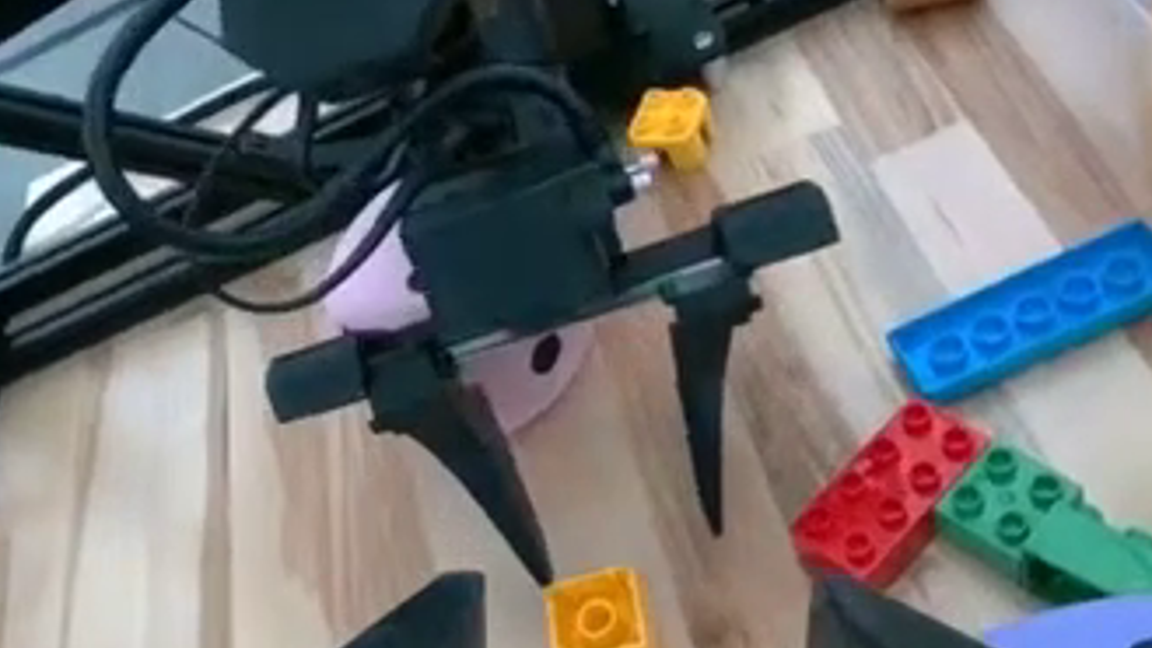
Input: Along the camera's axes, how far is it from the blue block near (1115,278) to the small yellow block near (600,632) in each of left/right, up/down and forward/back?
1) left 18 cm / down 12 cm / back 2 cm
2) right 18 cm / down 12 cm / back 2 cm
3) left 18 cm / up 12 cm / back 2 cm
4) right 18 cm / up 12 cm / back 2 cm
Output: 1)
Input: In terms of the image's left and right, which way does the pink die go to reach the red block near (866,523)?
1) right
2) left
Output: 1)
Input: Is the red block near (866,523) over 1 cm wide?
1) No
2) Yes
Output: 2)
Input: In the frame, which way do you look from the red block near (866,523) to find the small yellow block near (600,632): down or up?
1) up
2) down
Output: 2)
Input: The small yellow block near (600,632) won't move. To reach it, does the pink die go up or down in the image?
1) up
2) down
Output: 2)
